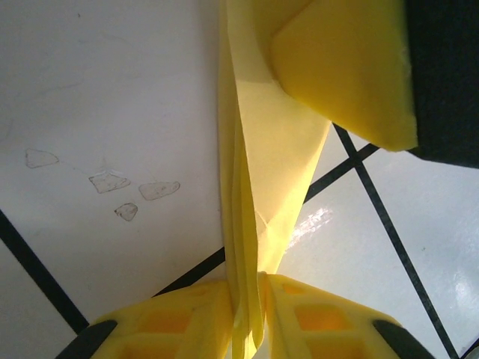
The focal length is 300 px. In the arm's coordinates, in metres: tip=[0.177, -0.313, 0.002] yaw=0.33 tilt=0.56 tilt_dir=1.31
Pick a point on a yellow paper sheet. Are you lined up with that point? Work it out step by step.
Yellow paper sheet: at (272, 136)
Going straight down, the gripper lands at: (242, 289)
Gap right in the picture ≈ 0.008 m
Gap up in the picture ≈ 0.047 m
Picture right, in the arm's axes = (cos(yaw), sin(yaw)) = (cos(0.33), sin(0.33)) = (0.946, 0.324)
Picture up, in the arm's axes = (-sin(yaw), cos(yaw)) = (-0.324, 0.946)
Move = gap right × picture right + gap up × picture up = 0.008 × (0.946, 0.324) + 0.047 × (-0.324, 0.946) = (-0.008, 0.047) m
New position = tip + move = (0.177, -0.313) + (-0.008, 0.047) = (0.169, -0.266) m
Distance to move = √((-0.008)² + 0.047²) = 0.048 m
Lined up (within 0.02 m)? 0.048 ≥ 0.02, so no
